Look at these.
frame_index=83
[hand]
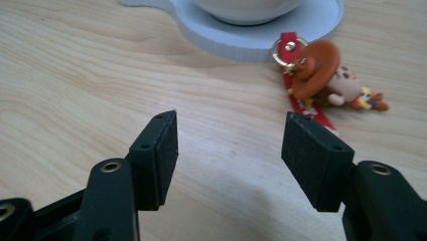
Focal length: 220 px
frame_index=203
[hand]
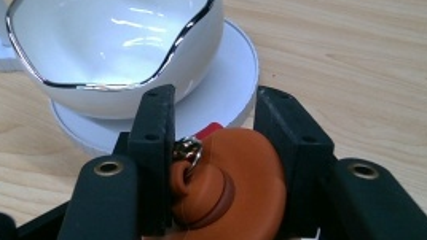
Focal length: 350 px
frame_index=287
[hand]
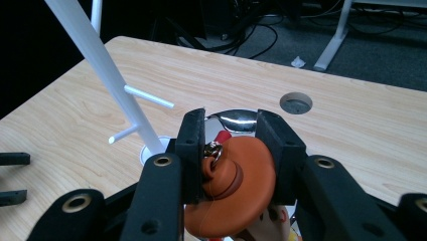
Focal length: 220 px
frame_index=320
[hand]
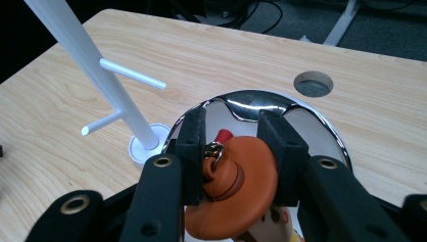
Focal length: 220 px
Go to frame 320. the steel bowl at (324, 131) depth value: 14.4 cm.
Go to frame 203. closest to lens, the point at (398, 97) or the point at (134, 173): The point at (134, 173).
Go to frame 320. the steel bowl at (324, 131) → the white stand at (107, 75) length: 16.9 cm.
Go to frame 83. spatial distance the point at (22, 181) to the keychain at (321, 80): 19.3 cm.
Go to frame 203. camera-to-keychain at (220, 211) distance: 7.4 cm.
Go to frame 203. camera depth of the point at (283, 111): 8.7 cm.
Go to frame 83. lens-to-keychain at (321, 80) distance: 12.8 cm.
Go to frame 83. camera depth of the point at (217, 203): 12.5 cm.
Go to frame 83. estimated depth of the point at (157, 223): 12.0 cm.
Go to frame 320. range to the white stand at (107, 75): 18.1 cm.
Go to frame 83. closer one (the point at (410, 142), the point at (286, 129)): The point at (286, 129).
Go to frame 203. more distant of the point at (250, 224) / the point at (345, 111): The point at (345, 111).
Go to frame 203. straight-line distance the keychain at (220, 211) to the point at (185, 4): 21.3 cm.
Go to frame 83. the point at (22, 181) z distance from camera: 13.6 cm.
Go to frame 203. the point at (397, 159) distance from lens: 23.7 cm.
